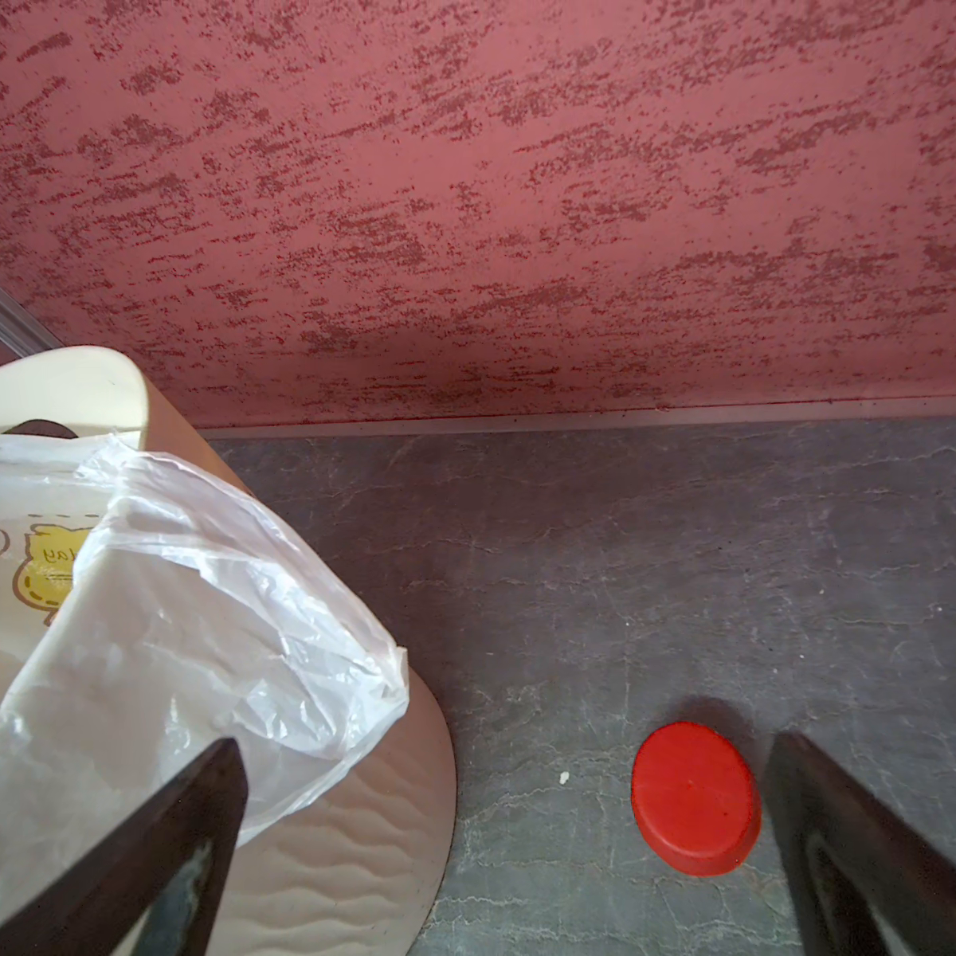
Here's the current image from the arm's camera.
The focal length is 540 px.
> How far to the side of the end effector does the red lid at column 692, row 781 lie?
Around 105 mm to the right.
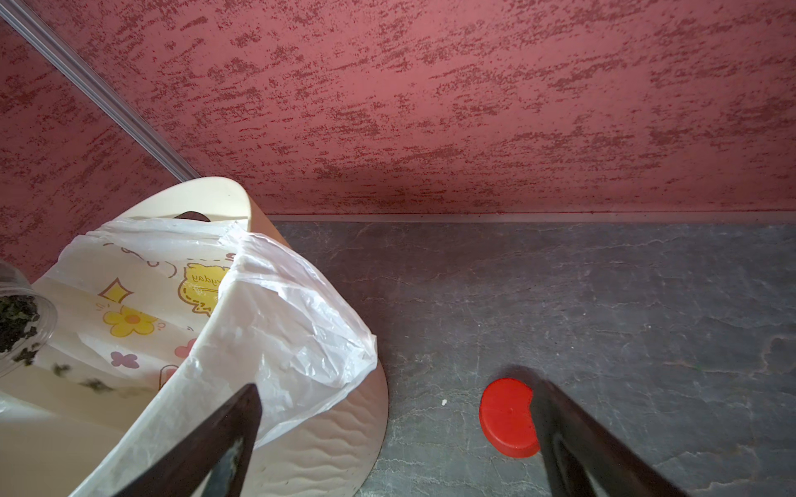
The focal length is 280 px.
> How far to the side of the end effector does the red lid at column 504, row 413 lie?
Around 118 mm to the right.
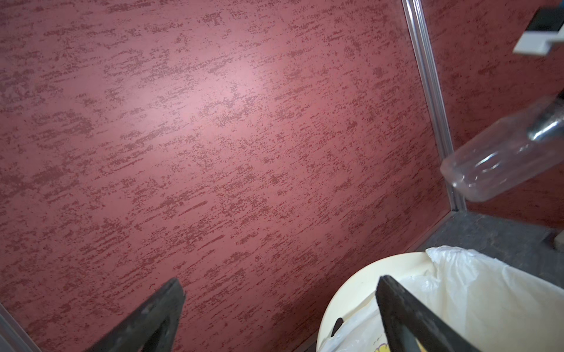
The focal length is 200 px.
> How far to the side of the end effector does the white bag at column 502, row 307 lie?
Around 278 mm to the right.
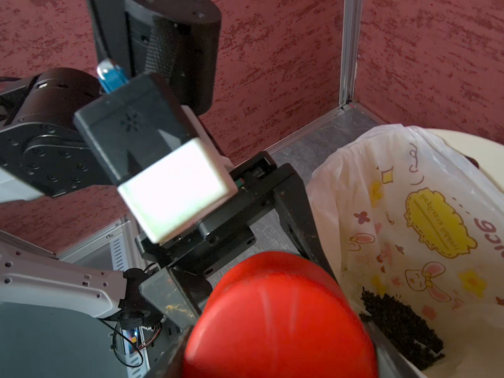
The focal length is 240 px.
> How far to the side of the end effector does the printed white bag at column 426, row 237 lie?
Around 218 mm to the right.
